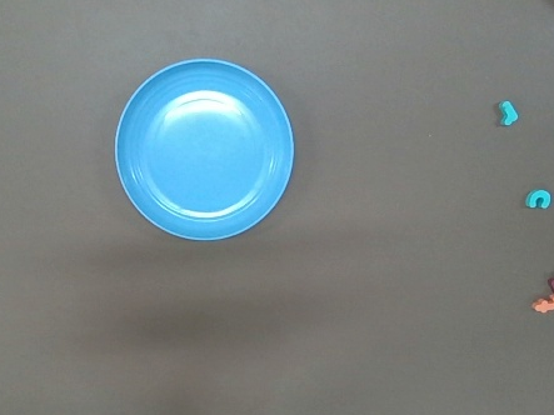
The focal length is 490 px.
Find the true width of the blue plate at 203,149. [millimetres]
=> 198mm
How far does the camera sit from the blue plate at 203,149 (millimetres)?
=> 551mm
